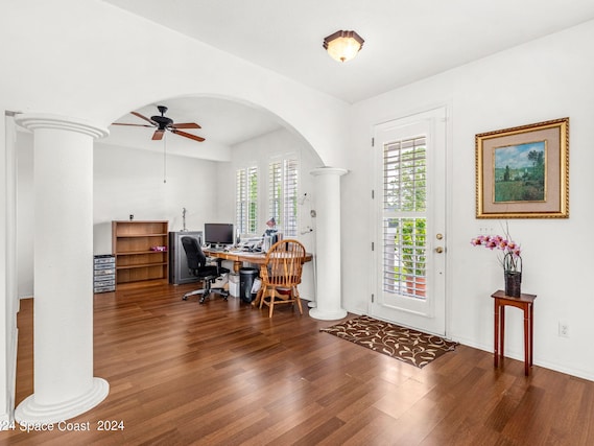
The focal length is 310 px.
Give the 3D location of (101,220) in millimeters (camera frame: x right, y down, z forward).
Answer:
(-3526, -37, 5749)

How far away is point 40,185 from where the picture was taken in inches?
78.4

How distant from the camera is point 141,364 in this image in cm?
268

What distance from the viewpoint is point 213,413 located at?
6.52ft

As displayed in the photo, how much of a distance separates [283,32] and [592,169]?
2698 millimetres

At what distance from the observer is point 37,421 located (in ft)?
6.30

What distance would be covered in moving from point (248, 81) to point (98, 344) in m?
2.97

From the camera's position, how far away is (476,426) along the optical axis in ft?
5.88

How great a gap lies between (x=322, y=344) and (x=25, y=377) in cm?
241

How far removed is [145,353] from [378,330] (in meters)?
2.35

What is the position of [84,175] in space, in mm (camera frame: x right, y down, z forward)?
(-1424, -315, 2133)

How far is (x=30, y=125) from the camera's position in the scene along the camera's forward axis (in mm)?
1973

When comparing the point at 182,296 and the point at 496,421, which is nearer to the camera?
the point at 496,421

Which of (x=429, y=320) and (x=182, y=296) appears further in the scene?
(x=182, y=296)

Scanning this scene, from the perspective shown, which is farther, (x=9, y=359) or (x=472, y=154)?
(x=472, y=154)

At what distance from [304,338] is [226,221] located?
4.15 meters

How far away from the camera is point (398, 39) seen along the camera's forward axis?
2.60 m

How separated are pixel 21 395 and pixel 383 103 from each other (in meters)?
4.24

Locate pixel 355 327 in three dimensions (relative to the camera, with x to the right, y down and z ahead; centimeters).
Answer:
(68, 120, 350)

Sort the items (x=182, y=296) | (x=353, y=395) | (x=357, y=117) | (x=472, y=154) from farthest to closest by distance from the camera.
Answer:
(x=182, y=296), (x=357, y=117), (x=472, y=154), (x=353, y=395)

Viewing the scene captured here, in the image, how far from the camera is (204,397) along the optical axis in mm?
2168

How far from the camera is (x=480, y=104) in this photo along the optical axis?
2898 millimetres

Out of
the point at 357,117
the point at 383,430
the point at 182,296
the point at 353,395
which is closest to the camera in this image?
the point at 383,430
